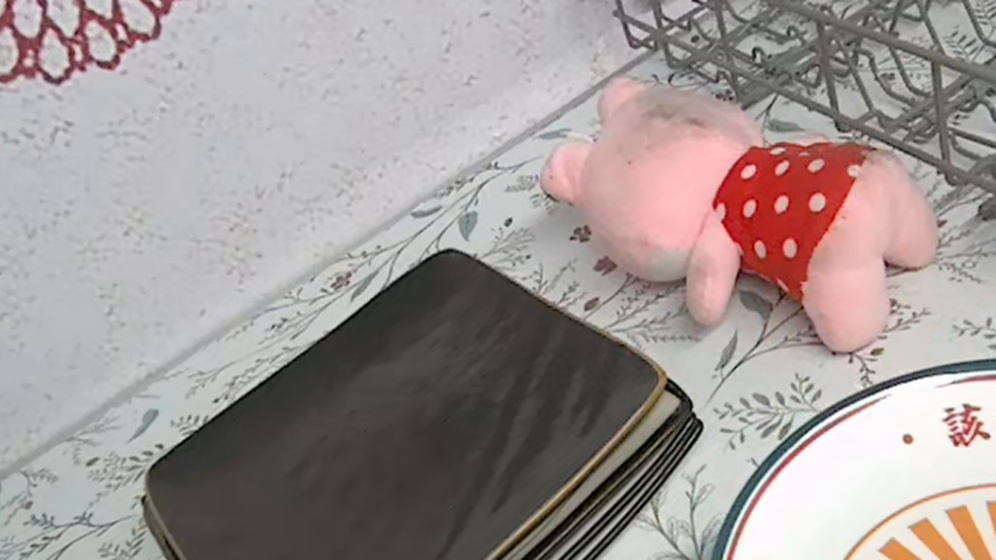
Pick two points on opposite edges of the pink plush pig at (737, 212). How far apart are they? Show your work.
Actual size ≈ 9.2 cm
Edges: (702, 325), (761, 140)
Apparent size = √((761 − 702)² + (325 − 140)²) = 194 px
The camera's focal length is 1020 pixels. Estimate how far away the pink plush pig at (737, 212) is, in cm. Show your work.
Depth = focal length × actual size / apparent size = 1020 × 9.2 / 194 = 48.4 cm
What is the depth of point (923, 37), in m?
0.661
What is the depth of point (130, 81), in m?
0.662
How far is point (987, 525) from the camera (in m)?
0.308
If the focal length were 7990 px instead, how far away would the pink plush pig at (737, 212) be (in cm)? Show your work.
Depth = focal length × actual size / apparent size = 7990 × 9.2 / 194 = 378.9 cm
